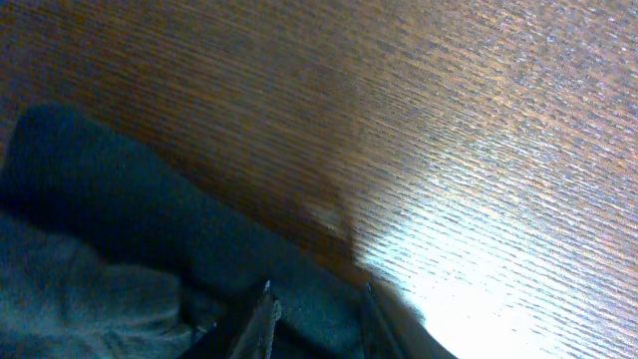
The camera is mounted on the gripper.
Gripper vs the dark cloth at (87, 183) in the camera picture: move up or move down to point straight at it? That's a move up.
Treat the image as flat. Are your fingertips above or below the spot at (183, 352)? In the image, the fingertips are above the spot at (183, 352).
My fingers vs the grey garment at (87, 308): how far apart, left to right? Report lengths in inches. Approximately 2.8 inches to the left.
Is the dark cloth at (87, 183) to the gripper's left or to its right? Looks like left.
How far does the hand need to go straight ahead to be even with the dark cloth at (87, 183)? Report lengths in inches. Approx. 0.8 inches.
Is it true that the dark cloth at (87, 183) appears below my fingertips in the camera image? No.
